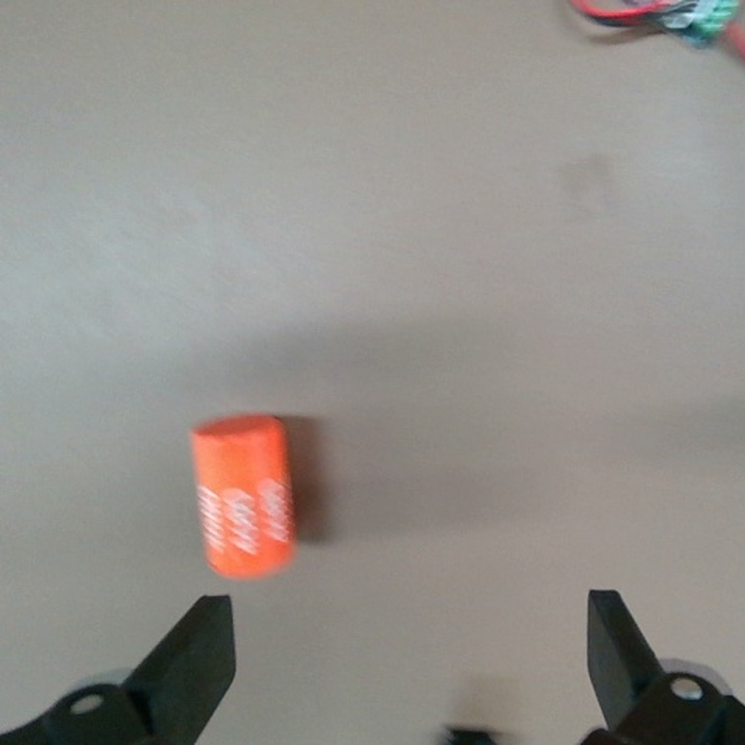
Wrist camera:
estimated width of the orange cylinder:
4.8 centimeters
length estimate for the orange cylinder:
8.9 centimeters
camera depth of the orange cylinder:
31.4 centimeters
